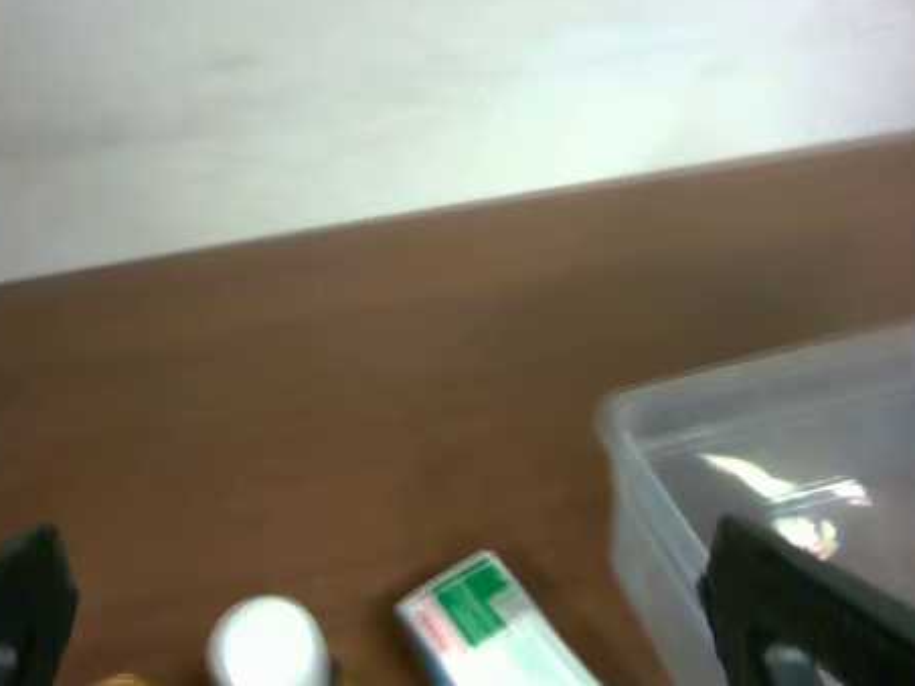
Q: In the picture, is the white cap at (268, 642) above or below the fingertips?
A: below
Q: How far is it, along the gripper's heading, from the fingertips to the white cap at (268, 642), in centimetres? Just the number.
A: 6.6
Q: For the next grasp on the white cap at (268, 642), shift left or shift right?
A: left
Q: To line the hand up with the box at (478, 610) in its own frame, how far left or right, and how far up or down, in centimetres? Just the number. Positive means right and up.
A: (+3.6, -16.7)
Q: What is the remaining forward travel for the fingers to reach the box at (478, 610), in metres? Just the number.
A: 0.132
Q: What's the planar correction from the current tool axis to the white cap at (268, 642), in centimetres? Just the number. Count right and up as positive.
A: (-3.8, -10.3)
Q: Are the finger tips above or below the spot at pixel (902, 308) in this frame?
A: below
